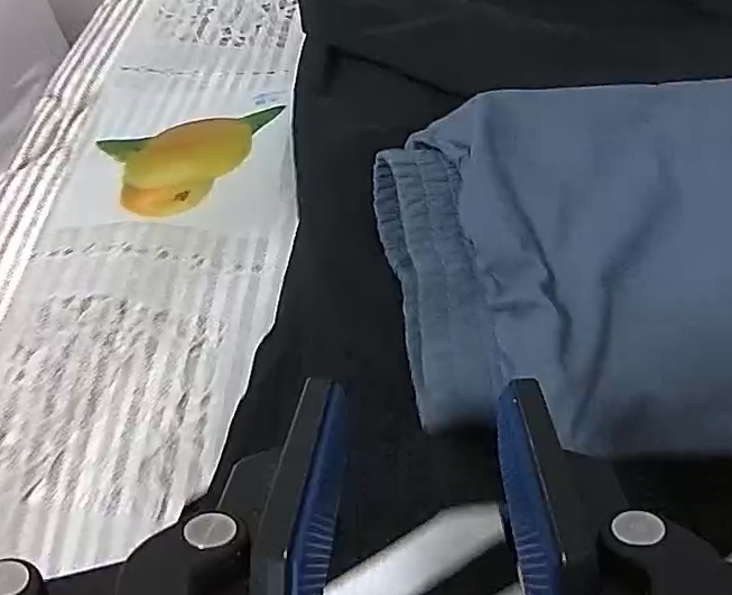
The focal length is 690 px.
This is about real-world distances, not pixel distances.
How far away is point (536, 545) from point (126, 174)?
0.250 meters

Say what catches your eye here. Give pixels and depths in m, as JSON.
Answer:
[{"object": "bed", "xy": [73, 342], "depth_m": 0.235}]

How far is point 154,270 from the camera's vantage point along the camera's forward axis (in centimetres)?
25.2

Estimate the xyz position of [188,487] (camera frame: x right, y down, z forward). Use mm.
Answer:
(-55, 59, 203)

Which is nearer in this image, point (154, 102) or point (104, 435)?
point (104, 435)

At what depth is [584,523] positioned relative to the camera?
80mm

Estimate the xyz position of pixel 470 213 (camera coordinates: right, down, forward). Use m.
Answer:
(0.034, -0.027, 0.221)

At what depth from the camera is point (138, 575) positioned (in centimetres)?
7.2

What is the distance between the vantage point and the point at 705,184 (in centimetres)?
24.6

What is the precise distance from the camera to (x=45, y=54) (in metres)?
0.435

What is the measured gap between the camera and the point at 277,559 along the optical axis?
7.7 cm

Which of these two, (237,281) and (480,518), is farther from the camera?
(237,281)

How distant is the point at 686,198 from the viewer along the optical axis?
0.793 feet

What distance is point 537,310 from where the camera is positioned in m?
0.204

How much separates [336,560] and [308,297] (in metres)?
0.086

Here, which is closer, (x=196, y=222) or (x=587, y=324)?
(x=587, y=324)

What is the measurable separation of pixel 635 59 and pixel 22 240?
295 millimetres

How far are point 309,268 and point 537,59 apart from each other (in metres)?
0.150
